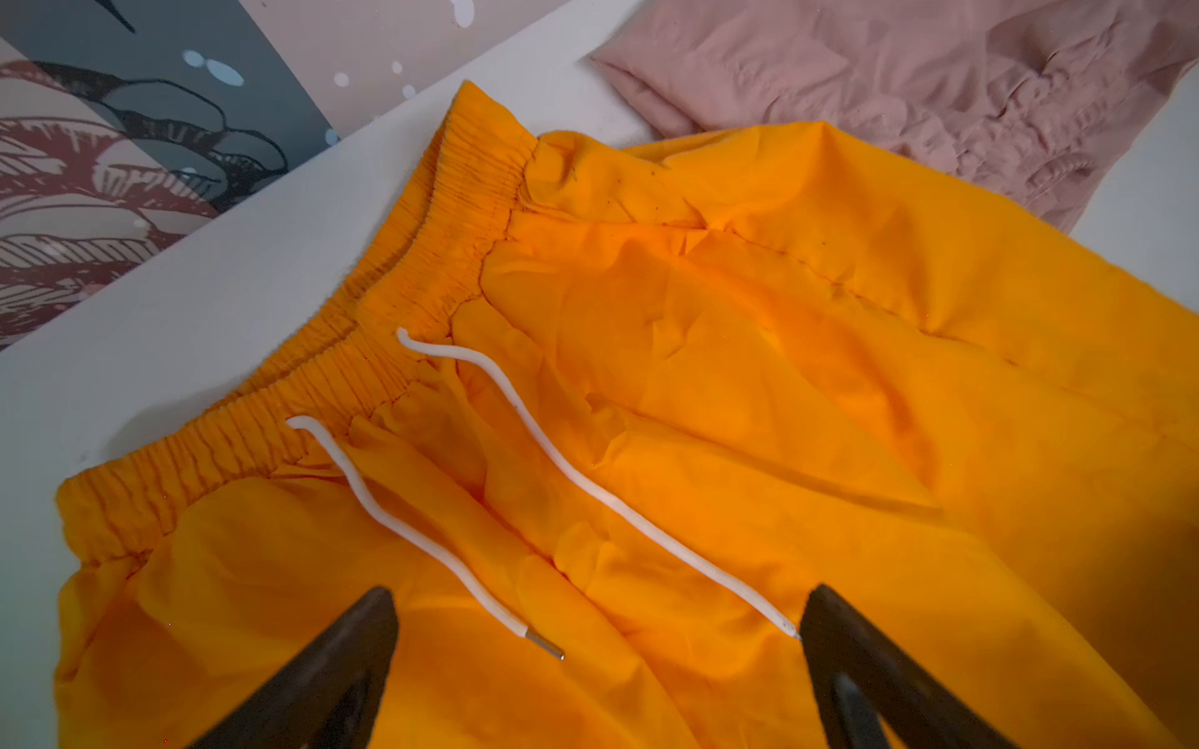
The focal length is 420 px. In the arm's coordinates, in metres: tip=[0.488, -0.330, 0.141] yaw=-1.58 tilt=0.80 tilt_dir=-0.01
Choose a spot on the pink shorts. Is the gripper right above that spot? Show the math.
Pink shorts: at (909, 78)
Spot straight below the gripper: (593, 564)
Error right in the picture ~ 0.189 m
Error up in the picture ~ 0.246 m
Picture right, in the arm's axes = (cos(yaw), sin(yaw)) = (cos(-1.58), sin(-1.58)) = (-0.009, -1.000)
Picture up, in the arm's axes = (-sin(yaw), cos(yaw)) = (1.000, -0.009)
Move = error right * picture right + error up * picture up = 0.189 * (-0.009, -1.000) + 0.246 * (1.000, -0.009) = (0.244, -0.191) m
Goal = tip + move = (0.488, -0.330) + (0.244, -0.191) = (0.732, -0.521) m
Distance to move = sqrt(0.244**2 + (-0.191)**2) = 0.310 m
Lined up (within 0.02 m)? 0.310 >= 0.02, so no
